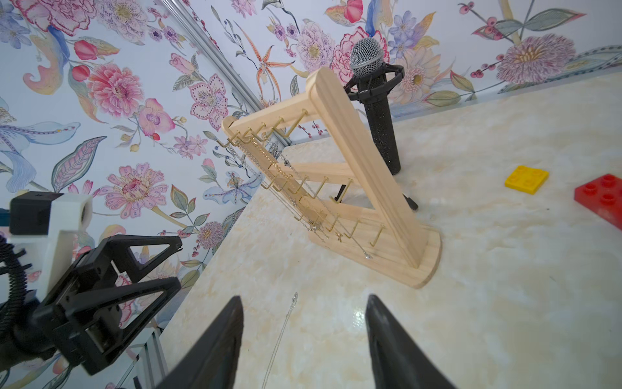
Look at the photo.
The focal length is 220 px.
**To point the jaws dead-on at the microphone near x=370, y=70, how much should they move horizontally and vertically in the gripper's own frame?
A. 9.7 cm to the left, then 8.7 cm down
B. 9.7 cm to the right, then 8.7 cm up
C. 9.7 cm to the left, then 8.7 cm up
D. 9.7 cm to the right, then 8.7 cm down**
B

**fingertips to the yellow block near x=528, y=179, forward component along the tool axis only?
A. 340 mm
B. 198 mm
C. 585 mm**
B

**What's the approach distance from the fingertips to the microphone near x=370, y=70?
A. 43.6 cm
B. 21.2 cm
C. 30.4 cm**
C

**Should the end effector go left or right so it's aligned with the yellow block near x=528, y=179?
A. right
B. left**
A

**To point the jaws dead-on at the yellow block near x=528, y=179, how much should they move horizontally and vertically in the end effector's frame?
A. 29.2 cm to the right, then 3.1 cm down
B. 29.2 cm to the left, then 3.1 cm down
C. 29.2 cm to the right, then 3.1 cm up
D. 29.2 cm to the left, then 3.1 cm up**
A

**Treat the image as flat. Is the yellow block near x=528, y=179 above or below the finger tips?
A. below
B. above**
B

